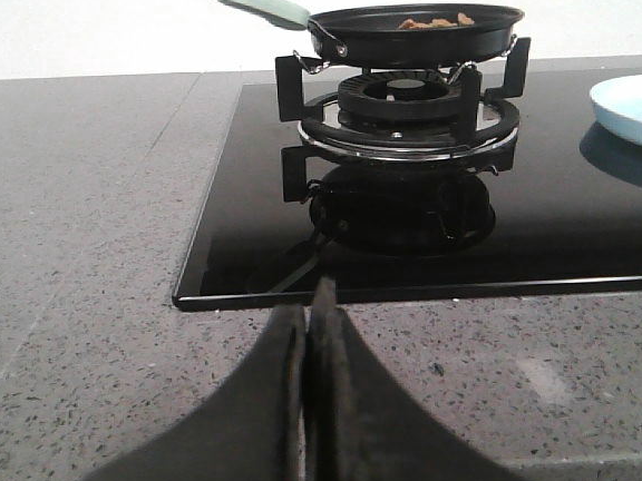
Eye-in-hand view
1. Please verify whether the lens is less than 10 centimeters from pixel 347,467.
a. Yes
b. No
a
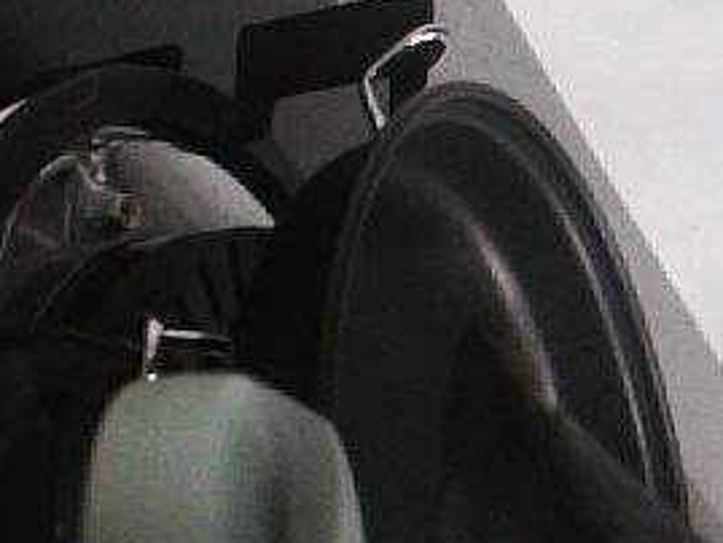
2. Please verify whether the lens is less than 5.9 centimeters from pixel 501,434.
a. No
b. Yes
a
